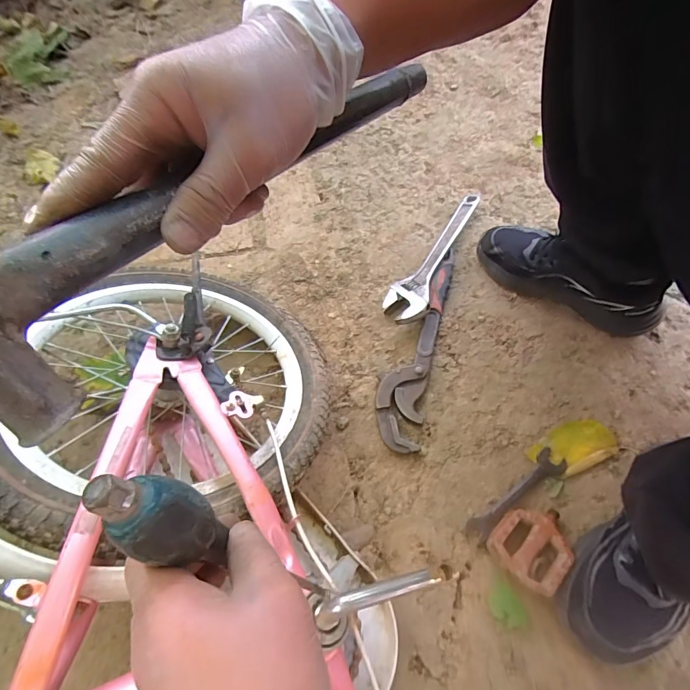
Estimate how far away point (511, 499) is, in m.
0.49
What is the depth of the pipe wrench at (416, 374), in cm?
58.2
